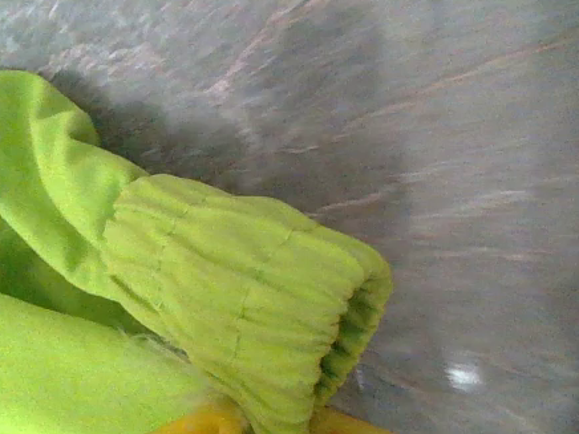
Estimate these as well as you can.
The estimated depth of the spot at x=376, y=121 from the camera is 12.5 cm.
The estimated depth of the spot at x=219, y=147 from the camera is 12.9 cm.
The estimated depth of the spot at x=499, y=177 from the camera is 12.7 cm.
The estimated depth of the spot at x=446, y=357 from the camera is 14.2 cm.
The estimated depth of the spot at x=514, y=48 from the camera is 11.9 cm.
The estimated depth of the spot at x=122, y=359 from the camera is 11.6 cm.
